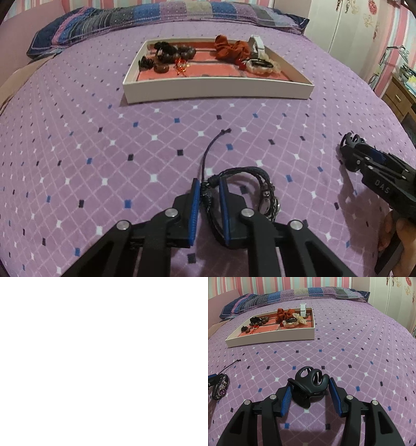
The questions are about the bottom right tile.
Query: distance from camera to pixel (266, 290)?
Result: roughly 43.9 in
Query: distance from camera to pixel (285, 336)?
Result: roughly 8.7 in
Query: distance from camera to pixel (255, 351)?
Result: roughly 8.1 in
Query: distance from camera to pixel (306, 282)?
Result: roughly 43.1 in
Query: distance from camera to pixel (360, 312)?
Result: roughly 16.8 in
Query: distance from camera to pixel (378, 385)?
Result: roughly 4.8 in
